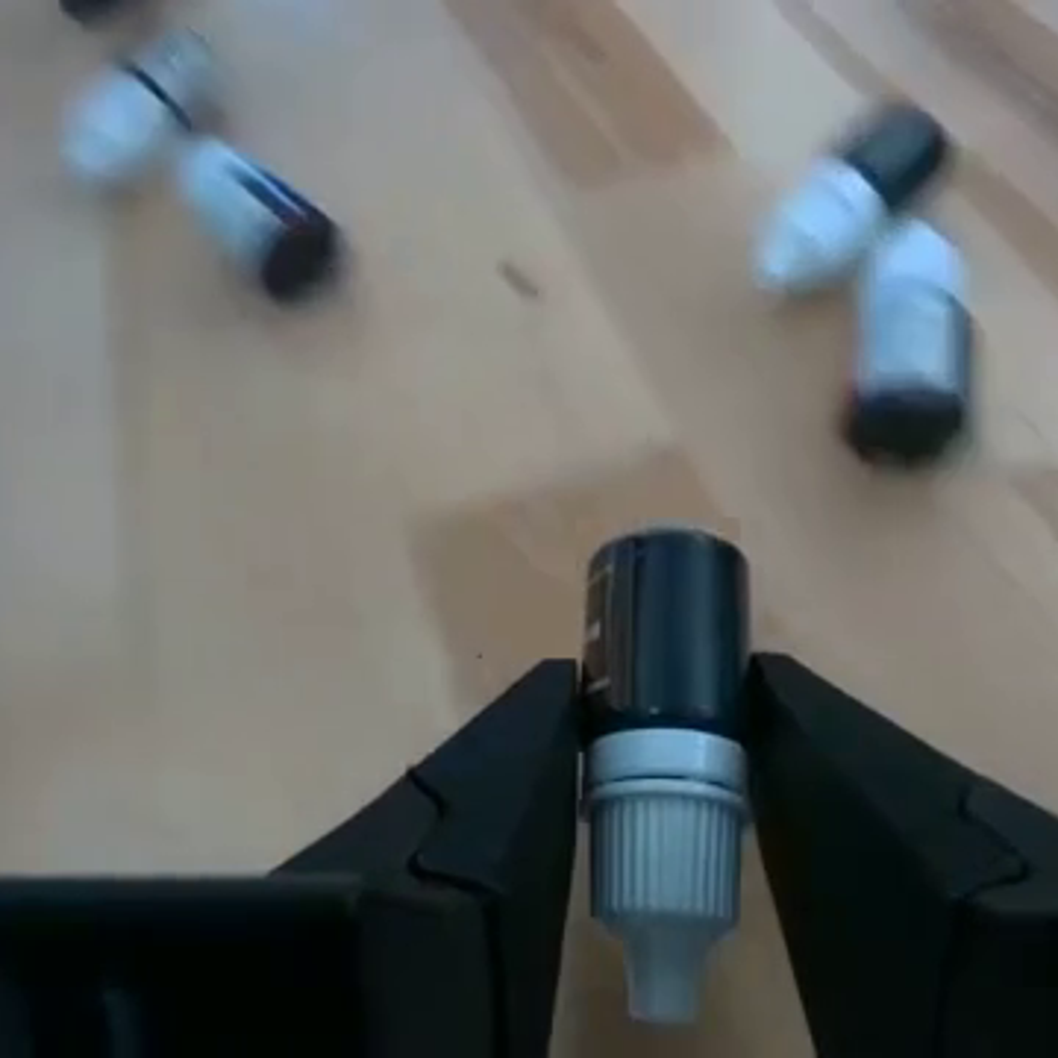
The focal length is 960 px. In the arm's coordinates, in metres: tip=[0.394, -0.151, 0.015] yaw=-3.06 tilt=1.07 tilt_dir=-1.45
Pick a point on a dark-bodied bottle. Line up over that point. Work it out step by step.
Dark-bodied bottle: at (668, 633)
Where the gripper would land: (670, 704)
Offset right in the image ≈ 0.000 m
Offset up in the image ≈ 0.000 m
Image right, in the arm's axes = (cos(yaw), sin(yaw)) = (cos(-3.06), sin(-3.06)) = (-0.997, -0.082)
Image up, in the arm's axes = (-sin(yaw), cos(yaw)) = (0.082, -0.997)
Move = offset right × image right + offset up × image up = 0.000 × (-0.997, -0.082) + 0.000 × (0.082, -0.997) = (0.000, 0.000) m
Target = tip + move = (0.394, -0.151) + (0.000, 0.000) = (0.394, -0.151) m
Length of the move = √(0.000² + 0.000²) = 0.000 m
Lined up to begin with (within 0.02 m)? 0.000 < 0.02, so yes
